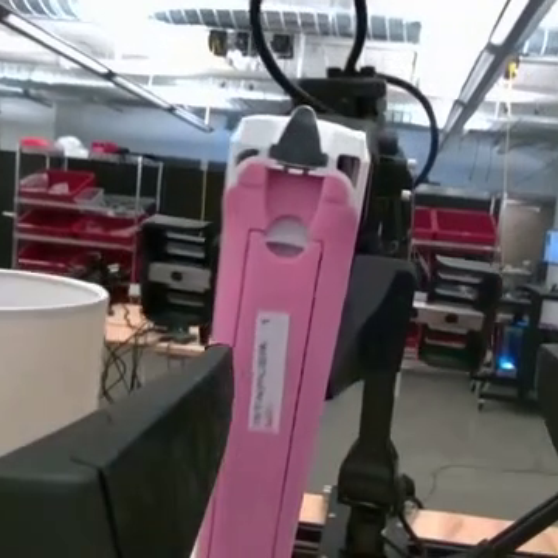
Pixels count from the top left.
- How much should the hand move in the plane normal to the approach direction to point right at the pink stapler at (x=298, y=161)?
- left: 1.0 inches / up: 1.5 inches
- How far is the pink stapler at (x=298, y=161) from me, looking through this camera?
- ~6.1 inches
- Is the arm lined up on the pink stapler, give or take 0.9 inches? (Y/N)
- N
